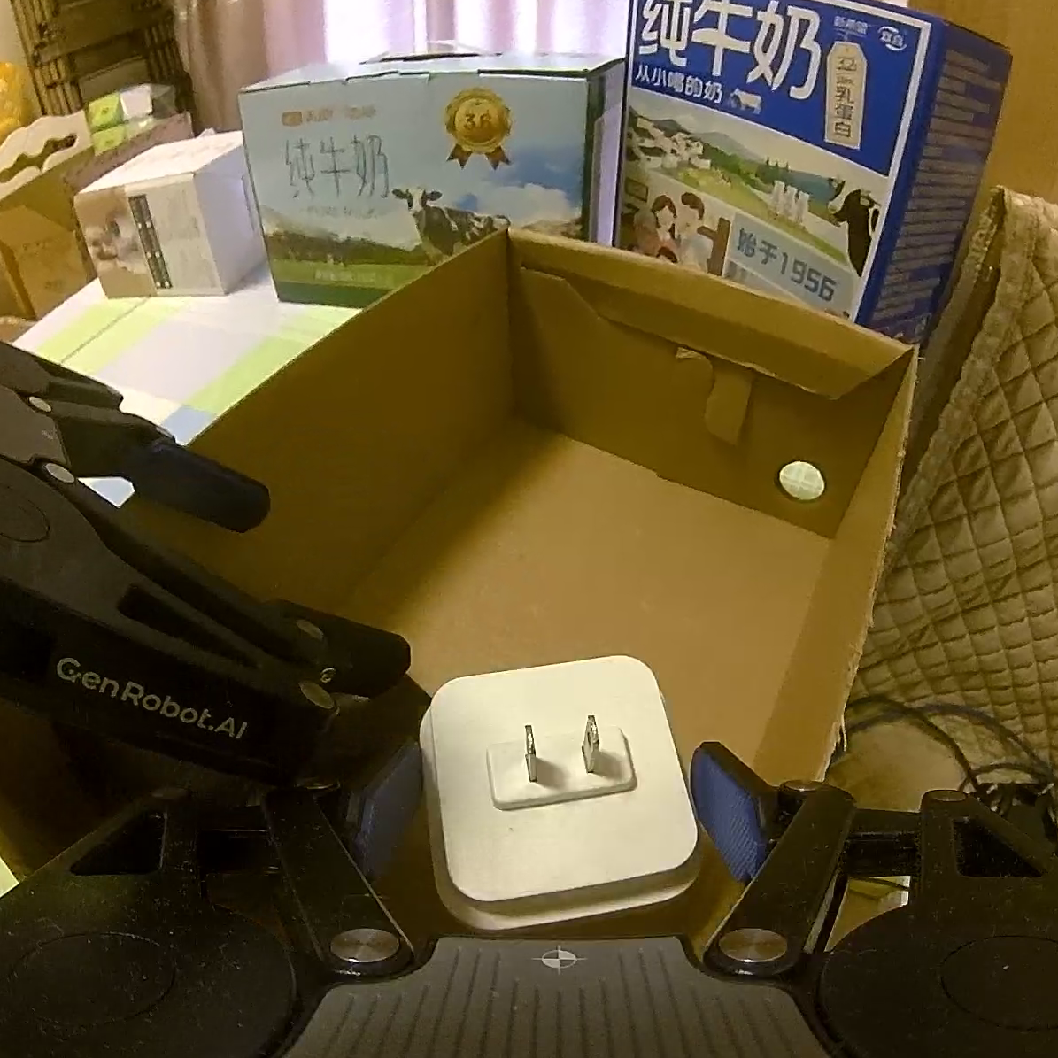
The cardboard box @ (807, 149) should sit in the middle of the final image. Adding canvas is not allowed, only trimming: which side, right or left?
Left
To grab the cardboard box @ (807, 149), should the gripper move toward the left or right side of the image?
Right
